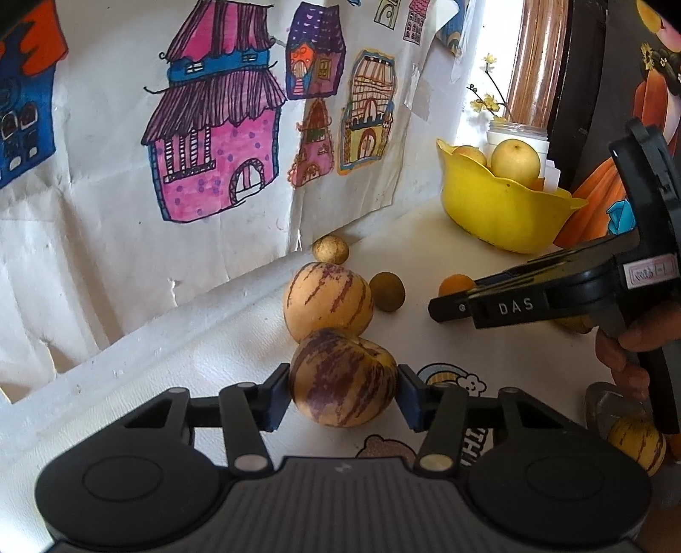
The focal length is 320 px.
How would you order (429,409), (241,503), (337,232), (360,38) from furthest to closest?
1. (337,232)
2. (360,38)
3. (429,409)
4. (241,503)

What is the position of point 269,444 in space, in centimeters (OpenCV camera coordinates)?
(-3.4, 7.0, 13.3)

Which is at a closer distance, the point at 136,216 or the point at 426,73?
the point at 136,216

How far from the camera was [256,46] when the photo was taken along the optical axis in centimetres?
11.2

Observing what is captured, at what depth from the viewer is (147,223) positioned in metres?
0.115

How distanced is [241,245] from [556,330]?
272 mm

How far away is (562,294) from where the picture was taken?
4.78 inches

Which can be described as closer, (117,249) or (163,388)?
(117,249)

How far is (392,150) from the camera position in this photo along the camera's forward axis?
278 millimetres

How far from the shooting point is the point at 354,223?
0.292 meters

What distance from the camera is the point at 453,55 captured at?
0.983ft

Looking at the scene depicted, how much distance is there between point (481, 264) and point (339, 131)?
20.8cm

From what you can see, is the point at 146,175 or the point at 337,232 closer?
the point at 146,175

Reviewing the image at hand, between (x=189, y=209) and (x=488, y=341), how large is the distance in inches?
8.46

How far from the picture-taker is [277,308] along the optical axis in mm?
206

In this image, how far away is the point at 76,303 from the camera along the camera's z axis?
0.089 metres

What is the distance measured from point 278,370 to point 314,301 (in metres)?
0.047

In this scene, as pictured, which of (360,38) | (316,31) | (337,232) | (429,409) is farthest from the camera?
(337,232)

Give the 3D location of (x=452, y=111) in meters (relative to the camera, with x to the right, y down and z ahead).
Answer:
(0.153, -0.257, 0.370)

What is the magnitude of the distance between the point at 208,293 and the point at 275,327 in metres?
0.048

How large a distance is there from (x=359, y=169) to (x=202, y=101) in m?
0.154

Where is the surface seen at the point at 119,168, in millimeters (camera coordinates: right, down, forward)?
(-88, -50, 94)

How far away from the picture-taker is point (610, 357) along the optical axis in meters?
0.138
